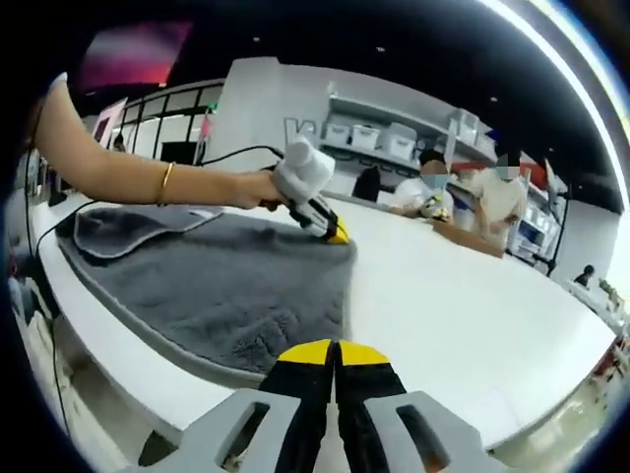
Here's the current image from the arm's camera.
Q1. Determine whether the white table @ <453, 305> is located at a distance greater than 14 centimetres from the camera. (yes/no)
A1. yes

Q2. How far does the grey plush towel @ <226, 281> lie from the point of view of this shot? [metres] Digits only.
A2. 0.19

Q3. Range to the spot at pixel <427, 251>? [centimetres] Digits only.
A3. 50

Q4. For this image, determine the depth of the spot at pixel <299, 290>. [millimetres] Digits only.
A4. 201

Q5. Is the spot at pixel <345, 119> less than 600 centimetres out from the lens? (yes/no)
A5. yes

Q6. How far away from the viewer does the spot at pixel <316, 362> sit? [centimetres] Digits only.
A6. 8

